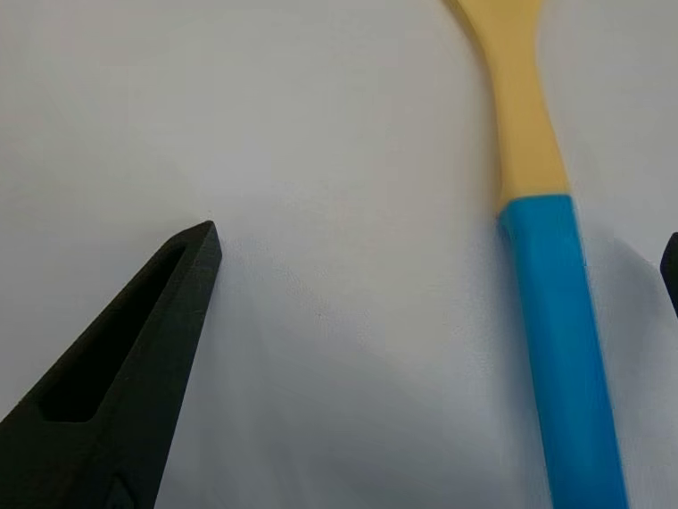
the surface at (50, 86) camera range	143 millimeters
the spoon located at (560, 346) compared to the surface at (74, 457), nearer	the surface at (74, 457)
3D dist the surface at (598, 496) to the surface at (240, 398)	82 millimeters
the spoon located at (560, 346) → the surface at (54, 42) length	144 millimeters
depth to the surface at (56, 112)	142 millimeters
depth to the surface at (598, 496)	117 millimeters
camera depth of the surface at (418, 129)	152 millimeters
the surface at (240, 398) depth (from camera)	134 millimeters
